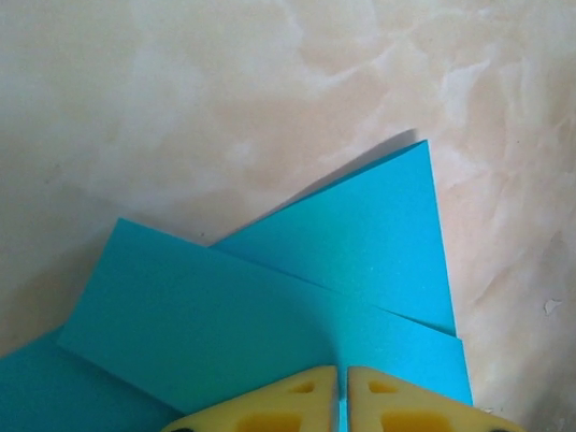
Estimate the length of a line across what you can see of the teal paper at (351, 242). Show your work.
Actual span ≈ 2.9 cm
Endpoints: (334, 289), (382, 159)
Apparent span = sqrt((382 - 334)^2 + (289 - 159)^2) = 139 px
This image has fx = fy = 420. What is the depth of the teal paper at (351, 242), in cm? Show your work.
Distance = focal length * actual span / apparent span = 420 * 2.9 / 139 = 8.8 cm
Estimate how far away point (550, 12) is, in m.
0.127
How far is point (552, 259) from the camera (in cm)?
15.9
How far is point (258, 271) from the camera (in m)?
0.075
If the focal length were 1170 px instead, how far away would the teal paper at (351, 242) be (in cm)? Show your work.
Distance = focal length * actual span / apparent span = 1170 * 2.9 / 139 = 24.4 cm
